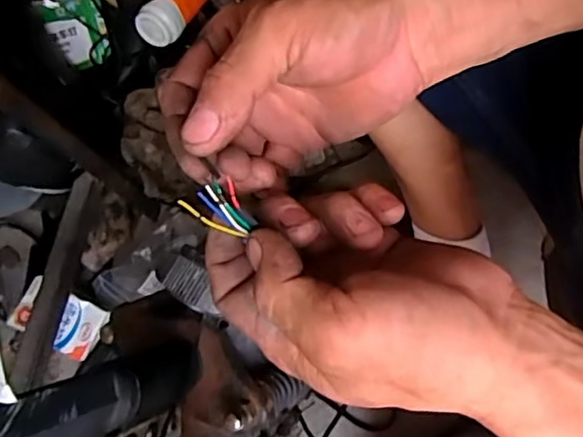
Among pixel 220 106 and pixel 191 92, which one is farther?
pixel 191 92

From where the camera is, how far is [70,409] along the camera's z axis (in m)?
0.36

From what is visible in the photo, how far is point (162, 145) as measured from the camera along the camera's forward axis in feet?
2.66

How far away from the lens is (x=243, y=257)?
28.7 cm

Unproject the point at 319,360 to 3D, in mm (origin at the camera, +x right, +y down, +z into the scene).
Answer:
(11, 54, 235)

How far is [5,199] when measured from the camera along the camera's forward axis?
755mm

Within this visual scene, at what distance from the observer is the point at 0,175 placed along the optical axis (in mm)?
700

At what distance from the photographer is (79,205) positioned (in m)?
0.66

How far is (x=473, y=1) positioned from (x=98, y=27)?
0.66m

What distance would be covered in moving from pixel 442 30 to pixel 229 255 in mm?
150

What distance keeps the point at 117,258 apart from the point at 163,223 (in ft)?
0.24

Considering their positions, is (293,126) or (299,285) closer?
(299,285)

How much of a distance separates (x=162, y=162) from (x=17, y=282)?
237mm

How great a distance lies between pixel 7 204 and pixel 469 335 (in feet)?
2.20

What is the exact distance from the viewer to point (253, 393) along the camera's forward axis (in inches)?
18.35

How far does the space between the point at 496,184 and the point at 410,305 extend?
59.1 cm

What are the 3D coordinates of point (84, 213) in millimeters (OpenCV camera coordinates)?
(-216, -7, 666)

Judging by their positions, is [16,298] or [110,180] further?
[16,298]

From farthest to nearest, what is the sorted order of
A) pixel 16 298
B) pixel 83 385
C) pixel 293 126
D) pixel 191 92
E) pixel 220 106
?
pixel 16 298, pixel 83 385, pixel 293 126, pixel 191 92, pixel 220 106

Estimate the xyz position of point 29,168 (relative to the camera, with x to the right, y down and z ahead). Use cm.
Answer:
(-28.8, -5.7, 70.6)

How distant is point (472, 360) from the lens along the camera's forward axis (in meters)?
0.23

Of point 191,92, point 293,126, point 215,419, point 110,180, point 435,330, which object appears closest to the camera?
point 435,330

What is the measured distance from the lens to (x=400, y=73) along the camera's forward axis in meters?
0.29
